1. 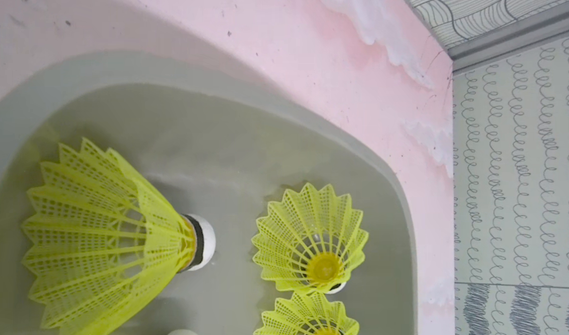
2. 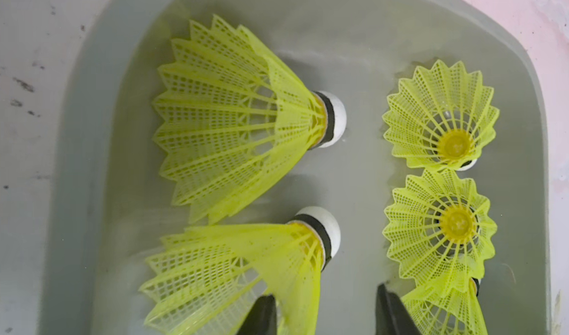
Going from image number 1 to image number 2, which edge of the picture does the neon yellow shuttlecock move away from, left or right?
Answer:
Left.
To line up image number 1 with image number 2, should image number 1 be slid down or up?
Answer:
Up.
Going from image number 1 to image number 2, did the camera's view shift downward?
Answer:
Yes.
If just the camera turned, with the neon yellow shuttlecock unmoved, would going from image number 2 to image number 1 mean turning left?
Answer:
No.
